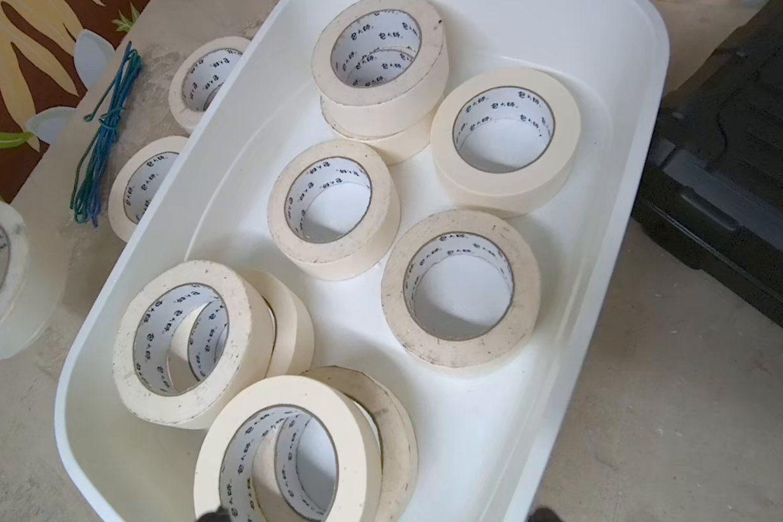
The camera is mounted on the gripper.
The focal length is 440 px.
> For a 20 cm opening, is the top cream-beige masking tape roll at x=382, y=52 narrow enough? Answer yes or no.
Yes.
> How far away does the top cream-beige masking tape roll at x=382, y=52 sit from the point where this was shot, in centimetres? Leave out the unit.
41.8
